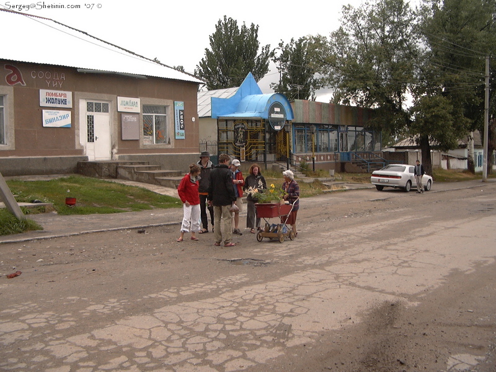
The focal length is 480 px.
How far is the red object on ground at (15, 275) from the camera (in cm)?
763.5
